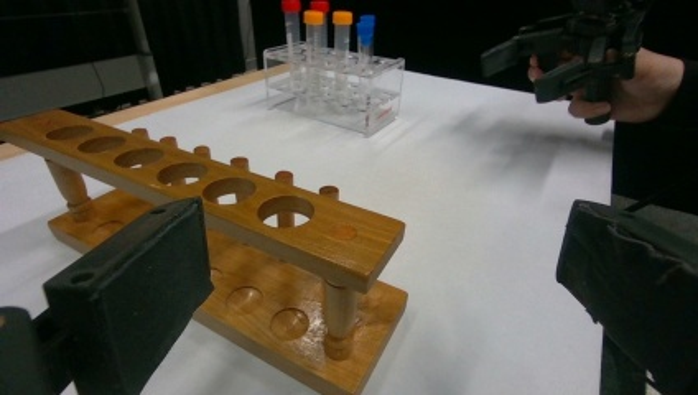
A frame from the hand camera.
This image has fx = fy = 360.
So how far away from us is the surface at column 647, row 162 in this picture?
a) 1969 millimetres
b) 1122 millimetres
b
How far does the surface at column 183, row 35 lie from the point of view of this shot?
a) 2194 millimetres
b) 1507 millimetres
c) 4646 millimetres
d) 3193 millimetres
a
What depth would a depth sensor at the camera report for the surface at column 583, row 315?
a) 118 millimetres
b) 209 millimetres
b
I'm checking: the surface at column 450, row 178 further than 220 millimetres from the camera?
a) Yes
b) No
a
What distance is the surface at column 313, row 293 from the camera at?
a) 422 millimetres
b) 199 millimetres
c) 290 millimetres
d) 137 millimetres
b
